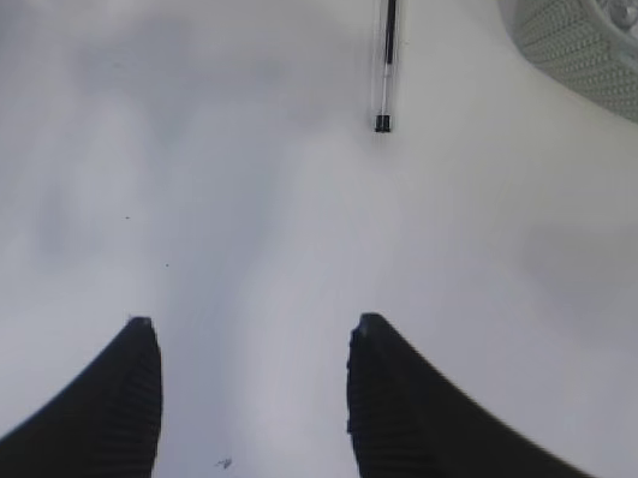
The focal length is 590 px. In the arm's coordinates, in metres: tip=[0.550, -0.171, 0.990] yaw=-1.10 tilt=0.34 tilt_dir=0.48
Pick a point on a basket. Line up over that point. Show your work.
Basket: pixel (567, 28)
Going straight down, the gripper lands at: (246, 226)
Offset right in the image ≈ 0.137 m
Offset up in the image ≈ 0.091 m
Image right, in the arm's axes = (cos(yaw), sin(yaw)) = (cos(-1.10), sin(-1.10)) = (0.454, -0.891)
Image up, in the arm's axes = (-sin(yaw), cos(yaw)) = (0.891, 0.454)
Move = offset right × image right + offset up × image up = 0.137 × (0.454, -0.891) + 0.091 × (0.891, 0.454) = (0.143, -0.081) m
New position = tip + move = (0.550, -0.171) + (0.143, -0.081) = (0.693, -0.252) m
Length of the move = √(0.143² + (-0.081)²) = 0.164 m
Already lined up (within 0.02 m)? 0.164 ≥ 0.02, so no
